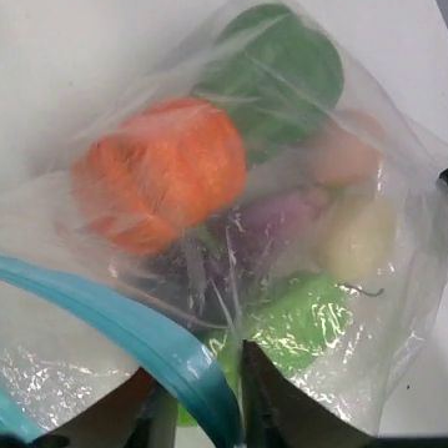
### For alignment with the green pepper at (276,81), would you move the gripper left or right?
right

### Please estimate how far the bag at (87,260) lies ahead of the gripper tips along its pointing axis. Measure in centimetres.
8.3 centimetres

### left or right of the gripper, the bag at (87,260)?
left

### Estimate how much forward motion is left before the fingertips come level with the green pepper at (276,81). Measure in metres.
0.200 metres

